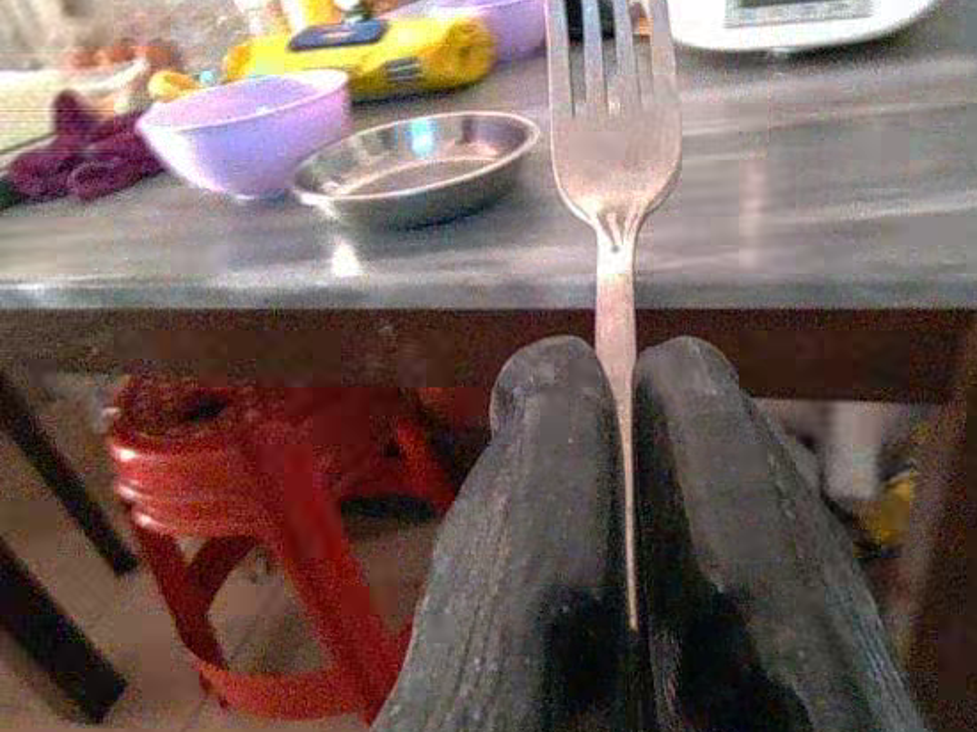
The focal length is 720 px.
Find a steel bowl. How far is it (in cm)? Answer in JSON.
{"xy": [341, 180], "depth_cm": 48.5}
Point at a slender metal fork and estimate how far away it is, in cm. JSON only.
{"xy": [617, 135], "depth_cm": 13.2}
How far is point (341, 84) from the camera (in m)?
0.501
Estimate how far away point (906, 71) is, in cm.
56.1
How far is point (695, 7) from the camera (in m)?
0.645
